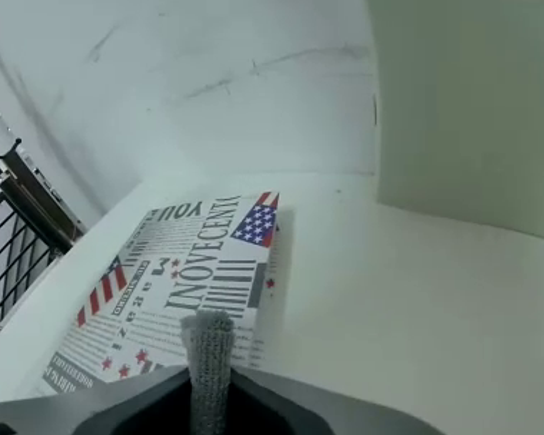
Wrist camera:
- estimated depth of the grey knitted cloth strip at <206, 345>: 7.3 cm
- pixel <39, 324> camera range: 16.6 cm
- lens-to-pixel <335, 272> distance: 17.4 cm
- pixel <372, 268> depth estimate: 17.2 cm
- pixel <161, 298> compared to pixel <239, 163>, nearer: Pixel <161, 298>
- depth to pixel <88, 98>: 34.5 cm
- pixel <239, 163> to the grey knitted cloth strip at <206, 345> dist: 30.3 cm
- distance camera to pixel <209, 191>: 33.1 cm
